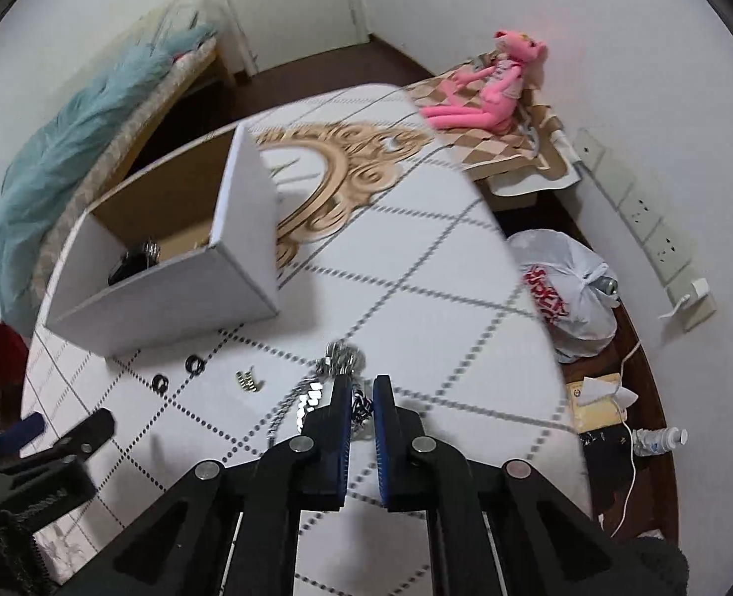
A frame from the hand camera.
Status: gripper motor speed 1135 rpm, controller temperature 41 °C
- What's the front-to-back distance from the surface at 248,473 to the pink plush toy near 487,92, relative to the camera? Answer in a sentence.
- The depth offset of the pink plush toy near 487,92 relative to the surface at 248,473 is 406 mm.
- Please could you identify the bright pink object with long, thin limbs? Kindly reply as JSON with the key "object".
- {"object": "plush toy"}
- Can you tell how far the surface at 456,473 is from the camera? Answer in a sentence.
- In camera coordinates, the surface at 456,473 has a depth of 62 mm.
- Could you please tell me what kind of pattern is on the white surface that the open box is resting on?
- A diamond grid of dotted lines
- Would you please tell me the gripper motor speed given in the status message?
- The gripper motor speed is 1135 rpm.
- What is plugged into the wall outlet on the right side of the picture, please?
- A white charger with a cable
